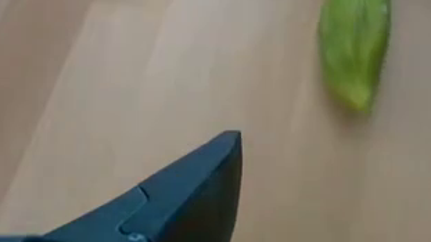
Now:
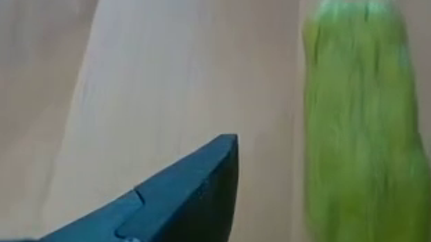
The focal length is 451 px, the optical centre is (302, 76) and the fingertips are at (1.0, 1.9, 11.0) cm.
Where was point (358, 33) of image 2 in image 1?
out of view
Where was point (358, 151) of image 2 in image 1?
out of view
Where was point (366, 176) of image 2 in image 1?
[354, 11]
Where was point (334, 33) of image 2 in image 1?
out of view
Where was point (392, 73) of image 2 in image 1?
out of view
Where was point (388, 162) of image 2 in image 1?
[367, 7]
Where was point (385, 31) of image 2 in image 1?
out of view
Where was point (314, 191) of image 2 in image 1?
[324, 18]
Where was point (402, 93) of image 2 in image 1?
out of view
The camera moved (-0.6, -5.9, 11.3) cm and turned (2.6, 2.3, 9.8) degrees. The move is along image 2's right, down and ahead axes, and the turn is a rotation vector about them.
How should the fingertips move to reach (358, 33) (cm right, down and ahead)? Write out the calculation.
Same point in image 1: out of view, so can't triangulate
Depth ≈ 15.4 cm
Right of the camera = (x - centre x) · depth / focal length = (358 - 302) · 15.4 / 451 = 1.9 cm
Down from the camera = (y - centre y) · depth / focal length = (33 - 76) · 15.4 / 451 = -1.5 cm
From the fingertips = (right, down, depth) - fingertips = (1.9, -1.5, 15.4) - (1.0, 1.9, 11.0) = (0.9, -3.4, 4.4) cm
If I closed now, would that point be between the fingertips? no
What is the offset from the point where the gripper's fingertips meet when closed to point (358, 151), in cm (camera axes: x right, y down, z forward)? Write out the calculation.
Same point in image 1: out of view, so can't triangulate
Depth ≈ 13.8 cm
Right of the camera = (x - centre x) · depth / focal length = (358 - 302) · 13.8 / 451 = 1.7 cm
Down from the camera = (y - centre y) · depth / focal length = (151 - 76) · 13.8 / 451 = 2.3 cm
From the fingertips = (right, down, depth) - fingertips = (1.7, 2.3, 13.8) - (1.0, 1.9, 11.0) = (0.7, 0.4, 2.8) cm
If I closed now, would that point be between the fingertips? no
